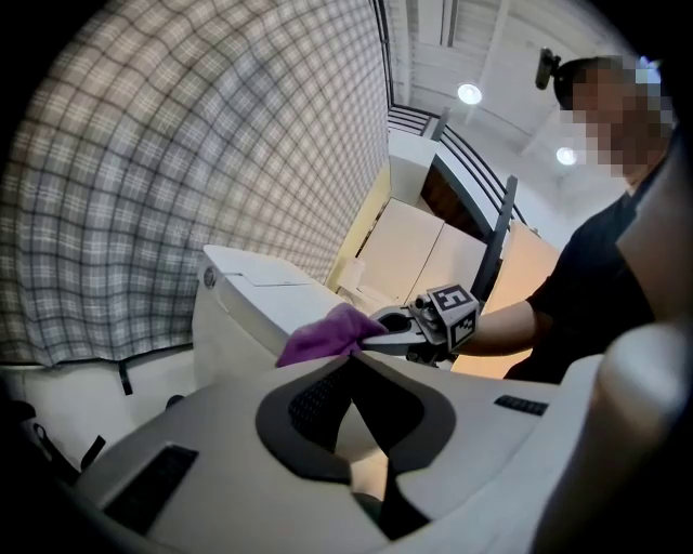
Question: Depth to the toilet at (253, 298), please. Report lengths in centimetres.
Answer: 27.6 cm.

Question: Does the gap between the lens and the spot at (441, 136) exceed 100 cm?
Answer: Yes.

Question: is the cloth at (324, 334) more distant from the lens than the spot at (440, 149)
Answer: No.

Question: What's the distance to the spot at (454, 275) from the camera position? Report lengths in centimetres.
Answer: 200.7 cm.

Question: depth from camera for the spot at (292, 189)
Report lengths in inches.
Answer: 25.9 in.

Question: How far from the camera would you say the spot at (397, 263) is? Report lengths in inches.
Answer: 85.1 in.

